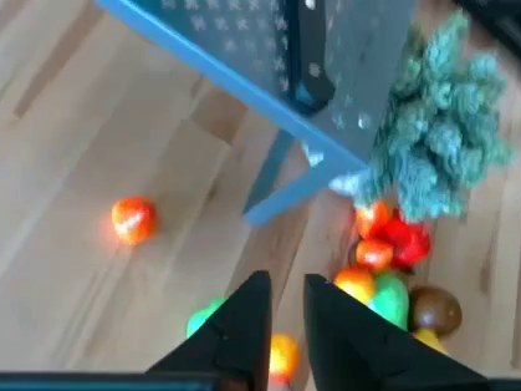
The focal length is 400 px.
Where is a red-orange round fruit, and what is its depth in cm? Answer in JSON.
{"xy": [368, 218], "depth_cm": 35.0}
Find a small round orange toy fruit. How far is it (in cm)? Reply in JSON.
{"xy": [133, 216], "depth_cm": 26.7}
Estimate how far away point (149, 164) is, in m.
0.30
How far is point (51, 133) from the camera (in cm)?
27.2
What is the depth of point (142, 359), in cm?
26.2
